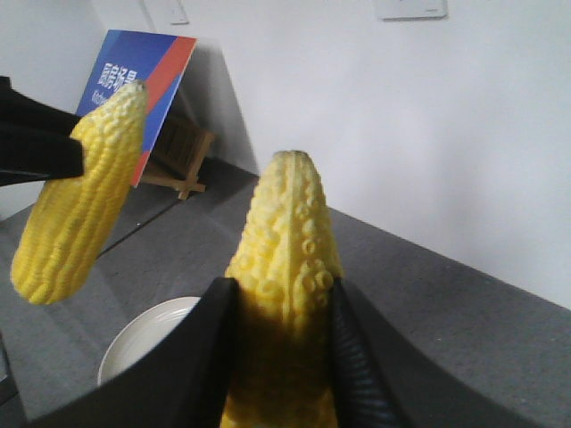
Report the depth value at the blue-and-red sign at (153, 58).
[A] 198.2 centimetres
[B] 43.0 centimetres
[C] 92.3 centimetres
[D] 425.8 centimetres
C
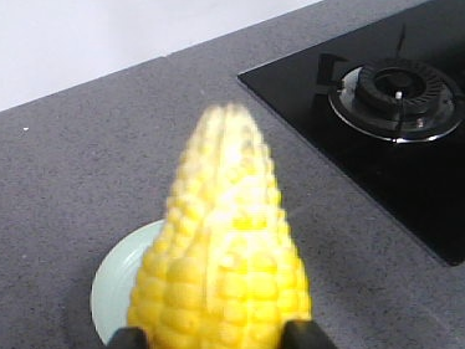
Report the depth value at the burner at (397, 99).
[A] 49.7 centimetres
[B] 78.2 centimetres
B
